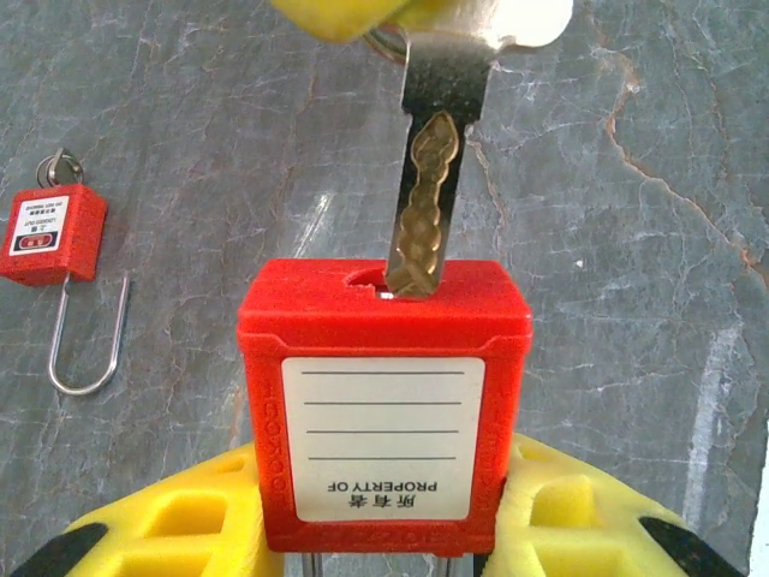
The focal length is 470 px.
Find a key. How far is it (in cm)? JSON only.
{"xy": [449, 45], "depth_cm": 5.2}
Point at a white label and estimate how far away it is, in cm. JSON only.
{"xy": [382, 429], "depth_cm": 6.5}
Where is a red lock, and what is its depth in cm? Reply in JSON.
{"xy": [386, 399], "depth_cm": 6.4}
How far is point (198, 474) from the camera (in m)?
0.077
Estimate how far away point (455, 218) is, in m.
0.214
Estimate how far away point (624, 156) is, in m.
0.211
